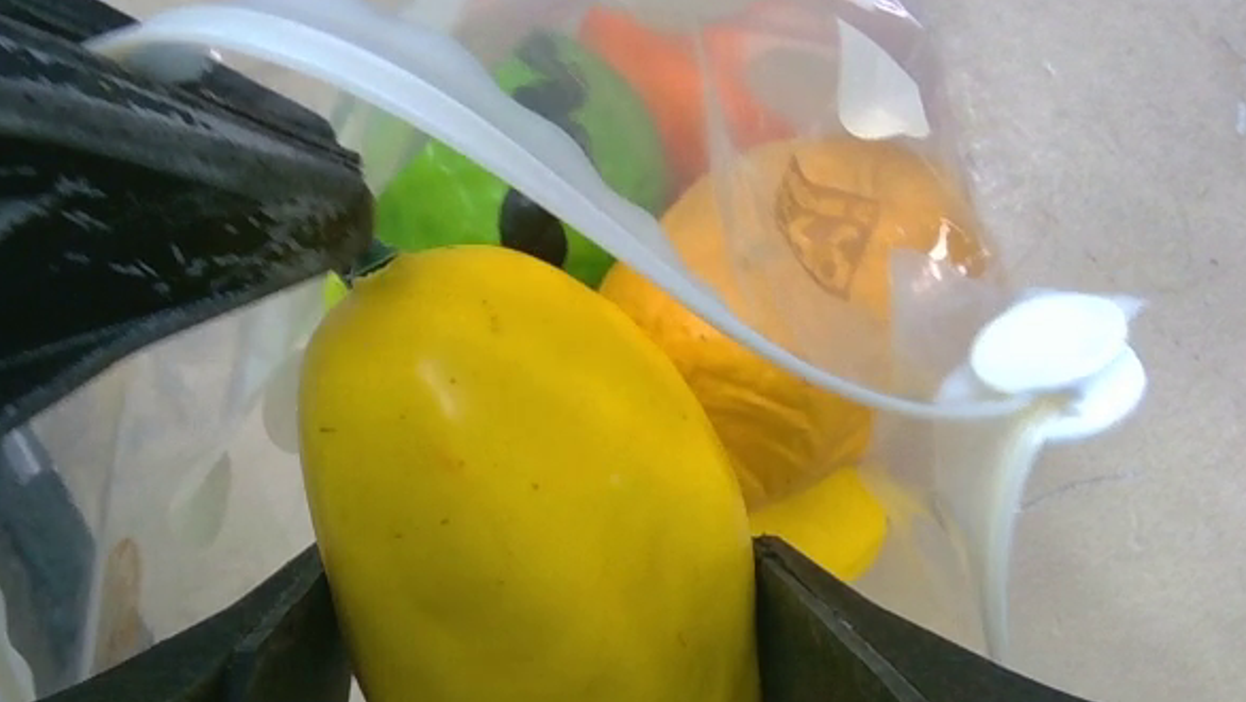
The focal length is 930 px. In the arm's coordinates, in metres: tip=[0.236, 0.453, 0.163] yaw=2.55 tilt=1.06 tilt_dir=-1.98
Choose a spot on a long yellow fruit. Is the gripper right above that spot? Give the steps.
Long yellow fruit: pixel (543, 547)
Spot straight below the gripper: (556, 552)
Error right in the picture ≈ 0.014 m
Error up in the picture ≈ -0.001 m
Picture right, in the arm's axes = (cos(yaw), sin(yaw)) = (cos(2.55), sin(2.55)) = (-0.830, 0.558)
Picture up, in the arm's axes = (-sin(yaw), cos(yaw)) = (-0.558, -0.830)
Move = error right * picture right + error up * picture up = 0.014 * (-0.830, 0.558) + (-0.001) * (-0.558, -0.830) = (-0.011, 0.009) m
New position = tip + move = (0.236, 0.453) + (-0.011, 0.009) = (0.225, 0.462) m
Distance to move = sqrt((-0.011)^2 + 0.009^2) = 0.014 m
Lined up (within 0.02 m)? 0.014 < 0.02, so yes
